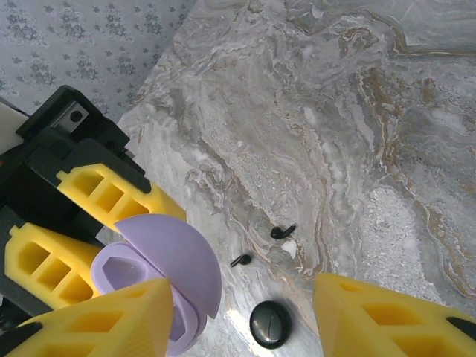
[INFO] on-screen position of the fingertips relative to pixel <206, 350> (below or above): Above
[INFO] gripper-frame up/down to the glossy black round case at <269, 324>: Down: 20.9 centimetres
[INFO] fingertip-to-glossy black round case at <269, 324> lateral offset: Right: 3.2 centimetres
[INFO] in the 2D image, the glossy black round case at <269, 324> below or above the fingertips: Below
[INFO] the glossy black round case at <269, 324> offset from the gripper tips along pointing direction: 14.5 centimetres
